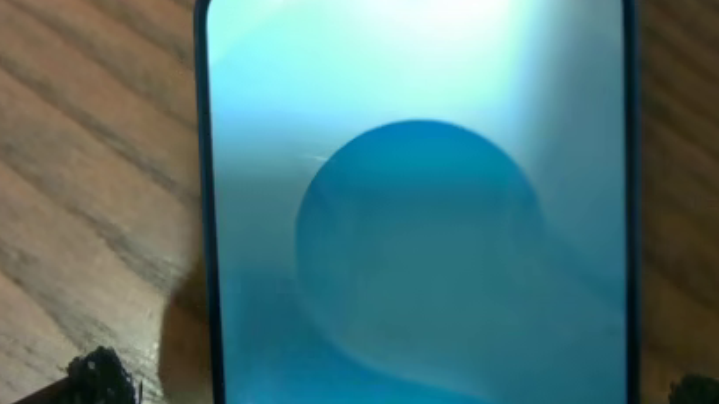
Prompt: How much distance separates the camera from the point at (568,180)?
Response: approx. 3.7 inches

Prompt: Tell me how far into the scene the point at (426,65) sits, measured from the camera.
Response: approx. 3.8 inches

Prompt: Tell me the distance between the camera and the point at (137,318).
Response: approx. 4.4 inches

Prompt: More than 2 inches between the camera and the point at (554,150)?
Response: yes

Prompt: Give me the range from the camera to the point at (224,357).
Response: approx. 4.0 inches

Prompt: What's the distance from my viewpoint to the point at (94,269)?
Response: approx. 4.4 inches

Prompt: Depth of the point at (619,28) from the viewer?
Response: approx. 3.7 inches

